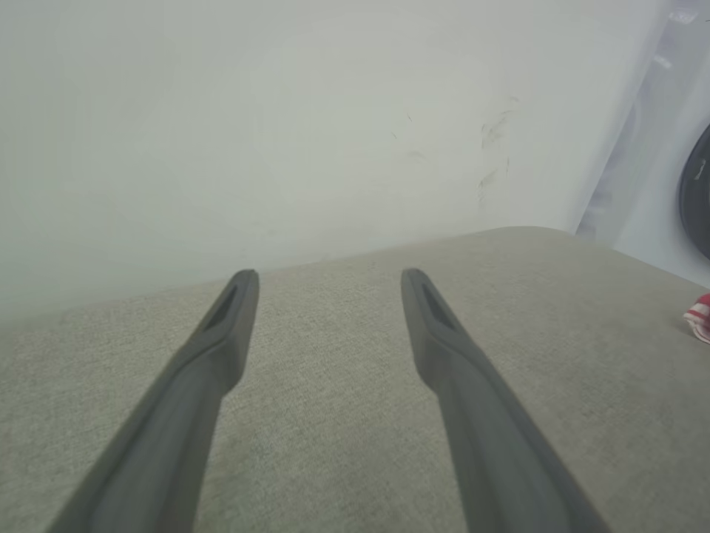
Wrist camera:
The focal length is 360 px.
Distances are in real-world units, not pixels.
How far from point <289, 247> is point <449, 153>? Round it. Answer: 31 cm.
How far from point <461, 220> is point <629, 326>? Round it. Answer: 42 cm.
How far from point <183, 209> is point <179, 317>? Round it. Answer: 20 cm.
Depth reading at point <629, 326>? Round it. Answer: 30 cm.
